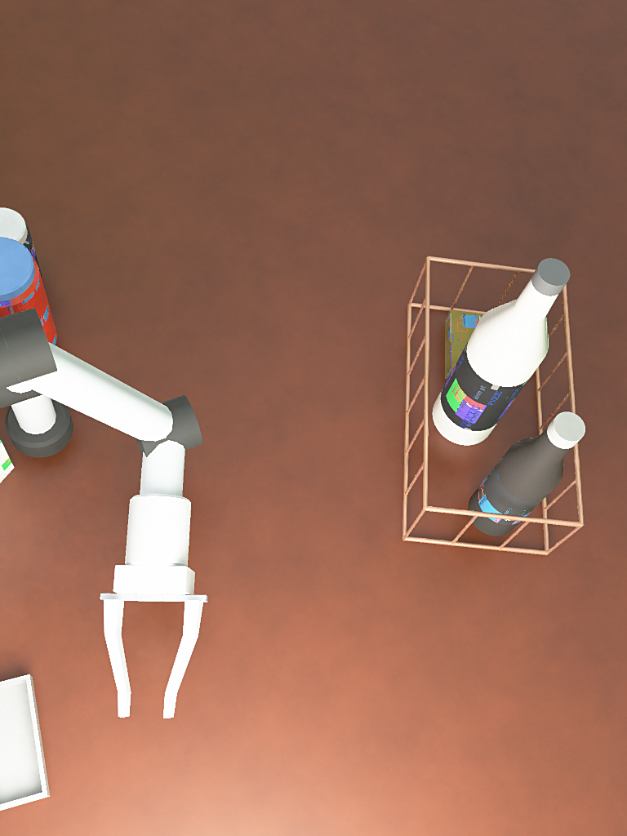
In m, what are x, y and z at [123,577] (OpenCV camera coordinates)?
(-0.174, 0.146, 0.795)

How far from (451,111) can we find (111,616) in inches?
34.69

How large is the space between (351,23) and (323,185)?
1.067 feet

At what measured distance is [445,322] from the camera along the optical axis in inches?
43.52

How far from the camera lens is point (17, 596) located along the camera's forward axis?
2.944 ft

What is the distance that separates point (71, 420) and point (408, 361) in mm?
407

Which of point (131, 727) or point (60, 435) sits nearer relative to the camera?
point (131, 727)

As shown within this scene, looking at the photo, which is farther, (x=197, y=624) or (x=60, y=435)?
(x=60, y=435)

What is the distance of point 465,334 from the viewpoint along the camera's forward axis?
1071 mm

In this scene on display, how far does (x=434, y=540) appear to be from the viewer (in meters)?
0.973

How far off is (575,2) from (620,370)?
0.688 m

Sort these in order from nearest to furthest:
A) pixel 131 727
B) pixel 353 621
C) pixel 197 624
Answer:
1. pixel 197 624
2. pixel 131 727
3. pixel 353 621

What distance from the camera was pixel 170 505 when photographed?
0.812 m

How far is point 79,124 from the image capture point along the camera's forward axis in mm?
1178

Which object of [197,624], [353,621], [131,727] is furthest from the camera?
[353,621]

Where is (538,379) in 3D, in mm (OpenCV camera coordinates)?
(280, -48, 1082)

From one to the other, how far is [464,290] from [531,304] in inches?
13.00

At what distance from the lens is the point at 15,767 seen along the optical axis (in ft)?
2.708

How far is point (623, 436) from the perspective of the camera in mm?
1067

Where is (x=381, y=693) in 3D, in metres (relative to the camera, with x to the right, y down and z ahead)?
(0.071, 0.285, 0.898)

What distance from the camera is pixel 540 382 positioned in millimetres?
1087

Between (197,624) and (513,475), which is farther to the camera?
(513,475)

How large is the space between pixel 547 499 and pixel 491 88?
0.655 meters
